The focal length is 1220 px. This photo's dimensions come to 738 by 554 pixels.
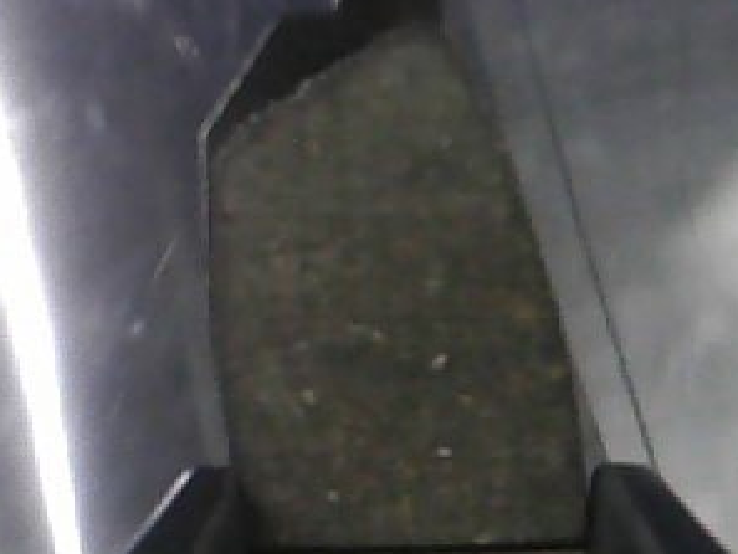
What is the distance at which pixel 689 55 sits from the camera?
0.23 m

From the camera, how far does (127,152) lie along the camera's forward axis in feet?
0.74

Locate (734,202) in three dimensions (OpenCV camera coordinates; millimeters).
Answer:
(68, -14, 226)

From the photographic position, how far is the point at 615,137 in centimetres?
22.8

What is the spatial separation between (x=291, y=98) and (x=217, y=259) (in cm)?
1.6

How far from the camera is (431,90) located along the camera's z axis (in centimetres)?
11.3

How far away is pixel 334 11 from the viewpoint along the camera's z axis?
0.396 feet

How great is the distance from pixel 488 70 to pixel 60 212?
0.272 ft

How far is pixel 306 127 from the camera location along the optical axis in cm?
11.2

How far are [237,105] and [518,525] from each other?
0.156ft

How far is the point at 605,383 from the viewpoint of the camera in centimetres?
22.2

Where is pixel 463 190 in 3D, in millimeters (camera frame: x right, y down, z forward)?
(9, -8, 113)

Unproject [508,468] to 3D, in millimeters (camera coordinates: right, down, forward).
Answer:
(13, 18, 115)

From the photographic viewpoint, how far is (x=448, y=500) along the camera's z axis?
0.378 feet

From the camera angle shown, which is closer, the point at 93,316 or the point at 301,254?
the point at 301,254

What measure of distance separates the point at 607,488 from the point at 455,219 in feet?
0.09

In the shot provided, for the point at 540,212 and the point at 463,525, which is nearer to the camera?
the point at 463,525

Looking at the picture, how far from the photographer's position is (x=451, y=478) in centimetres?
11.5

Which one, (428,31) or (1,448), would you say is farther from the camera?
(1,448)

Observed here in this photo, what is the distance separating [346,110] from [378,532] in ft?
0.13

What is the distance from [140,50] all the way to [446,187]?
131 mm
